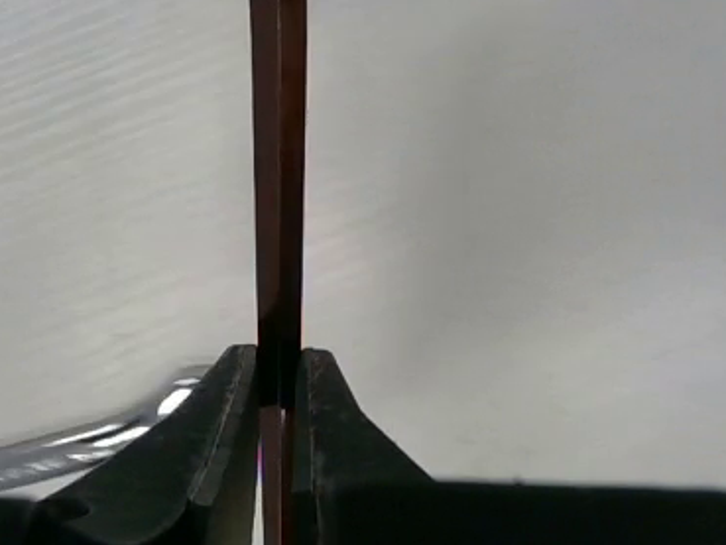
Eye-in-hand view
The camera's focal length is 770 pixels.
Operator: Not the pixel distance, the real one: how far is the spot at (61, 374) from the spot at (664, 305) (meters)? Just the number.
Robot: 0.197
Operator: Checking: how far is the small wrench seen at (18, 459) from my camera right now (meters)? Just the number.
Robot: 0.252
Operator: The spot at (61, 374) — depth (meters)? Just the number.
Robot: 0.241
